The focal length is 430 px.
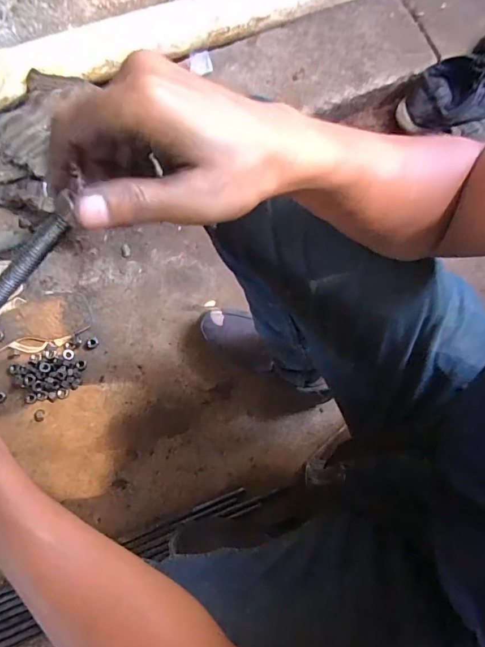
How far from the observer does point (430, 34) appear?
0.976m

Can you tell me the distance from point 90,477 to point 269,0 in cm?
96.2

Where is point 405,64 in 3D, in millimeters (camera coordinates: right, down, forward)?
(298, -479, 945)

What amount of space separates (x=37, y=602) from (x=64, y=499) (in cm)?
51.2

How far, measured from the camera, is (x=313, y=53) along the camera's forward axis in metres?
0.933

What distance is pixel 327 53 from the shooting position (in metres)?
0.935

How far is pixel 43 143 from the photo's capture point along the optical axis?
2.496ft

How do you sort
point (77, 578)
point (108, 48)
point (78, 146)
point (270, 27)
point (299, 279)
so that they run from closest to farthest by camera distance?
point (78, 146), point (77, 578), point (299, 279), point (108, 48), point (270, 27)

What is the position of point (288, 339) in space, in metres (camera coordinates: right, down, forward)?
(0.057, 0.032, 0.604)

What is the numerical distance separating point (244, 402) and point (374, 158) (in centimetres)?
54.5

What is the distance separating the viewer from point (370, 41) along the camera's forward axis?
3.107 feet

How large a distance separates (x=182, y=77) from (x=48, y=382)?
646 millimetres

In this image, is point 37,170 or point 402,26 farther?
point 402,26

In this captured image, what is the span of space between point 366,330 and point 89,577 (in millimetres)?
333

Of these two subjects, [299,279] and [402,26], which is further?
[402,26]

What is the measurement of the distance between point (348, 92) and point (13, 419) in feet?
2.893

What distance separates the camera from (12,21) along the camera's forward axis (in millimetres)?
845

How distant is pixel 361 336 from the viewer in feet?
1.483

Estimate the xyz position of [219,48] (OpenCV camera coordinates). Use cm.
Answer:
(-5.7, -51.4, 90.8)

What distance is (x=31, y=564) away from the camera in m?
0.238

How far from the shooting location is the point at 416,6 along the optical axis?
0.984 metres

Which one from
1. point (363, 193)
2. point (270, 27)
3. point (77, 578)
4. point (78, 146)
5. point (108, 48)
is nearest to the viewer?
point (78, 146)

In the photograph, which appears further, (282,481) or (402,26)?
(402,26)
